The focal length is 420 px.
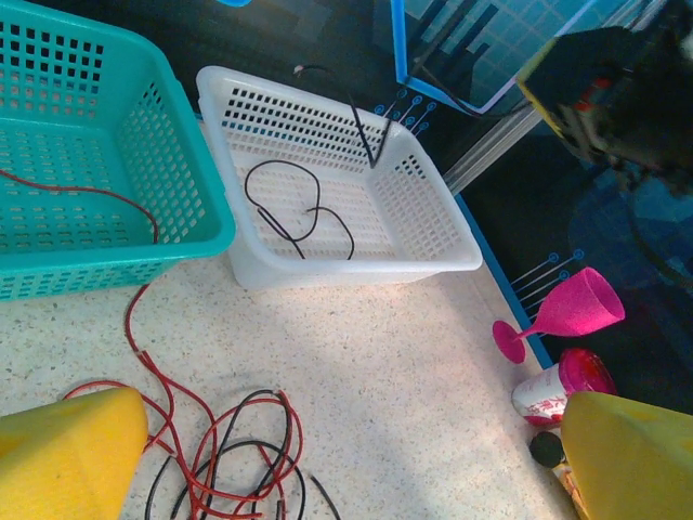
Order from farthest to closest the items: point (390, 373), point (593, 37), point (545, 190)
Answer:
point (545, 190)
point (390, 373)
point (593, 37)

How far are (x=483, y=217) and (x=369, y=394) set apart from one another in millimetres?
538

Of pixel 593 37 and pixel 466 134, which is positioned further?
pixel 466 134

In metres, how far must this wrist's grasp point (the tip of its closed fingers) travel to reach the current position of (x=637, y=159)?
0.23

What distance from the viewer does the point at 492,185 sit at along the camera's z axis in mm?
857

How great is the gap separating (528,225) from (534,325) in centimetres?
23.1

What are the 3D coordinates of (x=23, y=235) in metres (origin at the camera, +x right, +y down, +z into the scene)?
(-0.269, -0.020, 0.347)

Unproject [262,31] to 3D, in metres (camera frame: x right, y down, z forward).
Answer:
(-0.103, -0.278, 0.513)

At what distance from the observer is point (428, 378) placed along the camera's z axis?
0.53m

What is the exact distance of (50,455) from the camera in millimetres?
67

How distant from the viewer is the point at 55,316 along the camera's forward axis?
329mm

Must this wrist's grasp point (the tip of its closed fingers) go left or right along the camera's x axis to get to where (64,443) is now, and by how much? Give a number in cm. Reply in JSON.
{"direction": "left", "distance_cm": 4.8}

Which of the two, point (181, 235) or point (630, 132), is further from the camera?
point (181, 235)

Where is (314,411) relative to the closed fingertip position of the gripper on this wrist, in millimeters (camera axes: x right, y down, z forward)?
(-33, 115, 321)

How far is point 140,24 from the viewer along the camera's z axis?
0.46 metres

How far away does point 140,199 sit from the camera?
41.2 centimetres

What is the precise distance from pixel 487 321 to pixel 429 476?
30.1 centimetres

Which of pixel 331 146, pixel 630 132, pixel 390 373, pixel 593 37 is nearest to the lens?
pixel 630 132

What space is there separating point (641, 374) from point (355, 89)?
0.61 m

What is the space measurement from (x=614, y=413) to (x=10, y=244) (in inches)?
16.34

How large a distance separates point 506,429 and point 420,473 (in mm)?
176

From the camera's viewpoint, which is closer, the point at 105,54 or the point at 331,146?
the point at 105,54

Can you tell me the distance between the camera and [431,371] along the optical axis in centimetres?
54.0

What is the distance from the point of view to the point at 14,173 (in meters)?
0.37

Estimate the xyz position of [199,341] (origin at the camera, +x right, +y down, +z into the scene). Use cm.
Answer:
(-13.5, 7.6, 38.6)

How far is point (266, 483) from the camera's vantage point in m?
0.35

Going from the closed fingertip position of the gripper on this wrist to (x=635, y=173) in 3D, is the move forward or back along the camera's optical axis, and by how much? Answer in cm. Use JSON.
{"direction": "forward", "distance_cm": 17.1}
